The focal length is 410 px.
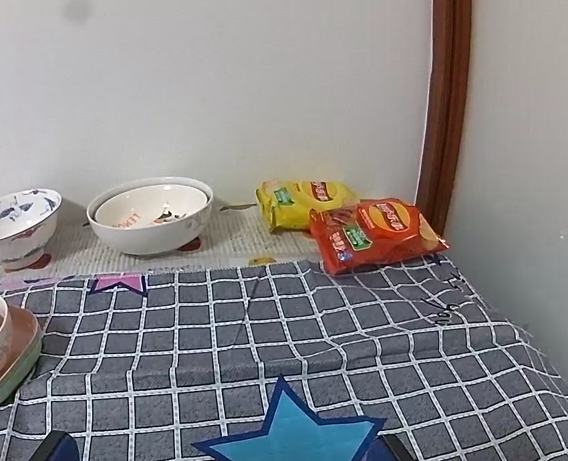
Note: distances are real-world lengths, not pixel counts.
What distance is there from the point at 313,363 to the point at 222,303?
6.01 inches

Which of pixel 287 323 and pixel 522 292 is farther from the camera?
pixel 522 292

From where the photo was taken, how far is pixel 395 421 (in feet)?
1.152

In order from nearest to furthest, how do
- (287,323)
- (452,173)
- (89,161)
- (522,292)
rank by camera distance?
1. (287,323)
2. (522,292)
3. (89,161)
4. (452,173)

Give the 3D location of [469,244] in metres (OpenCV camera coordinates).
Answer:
(0.361, 0.011, 0.750)

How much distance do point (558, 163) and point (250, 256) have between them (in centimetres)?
49.3

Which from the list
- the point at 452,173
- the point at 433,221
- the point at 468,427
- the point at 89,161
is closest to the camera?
the point at 468,427

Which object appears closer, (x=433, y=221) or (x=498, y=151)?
(x=498, y=151)

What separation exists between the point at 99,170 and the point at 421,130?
613 mm

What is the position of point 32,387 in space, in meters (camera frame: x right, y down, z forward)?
(-0.255, 0.150, 0.338)

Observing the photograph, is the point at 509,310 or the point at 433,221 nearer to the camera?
the point at 509,310

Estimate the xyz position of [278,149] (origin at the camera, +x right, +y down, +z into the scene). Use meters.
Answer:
(-0.008, -0.147, 0.742)

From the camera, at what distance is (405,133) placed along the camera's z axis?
0.786 meters

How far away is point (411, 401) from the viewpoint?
37.3cm

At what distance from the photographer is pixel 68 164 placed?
0.649 meters

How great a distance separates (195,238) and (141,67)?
1.000 ft

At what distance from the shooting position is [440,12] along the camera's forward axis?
0.658 m

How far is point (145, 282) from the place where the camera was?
0.518 m

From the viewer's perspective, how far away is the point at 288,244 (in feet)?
2.091

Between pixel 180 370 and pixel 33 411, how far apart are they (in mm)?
158

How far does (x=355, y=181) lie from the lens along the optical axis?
805mm

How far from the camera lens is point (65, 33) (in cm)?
55.8

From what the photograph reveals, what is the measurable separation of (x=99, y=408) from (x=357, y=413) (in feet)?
0.818
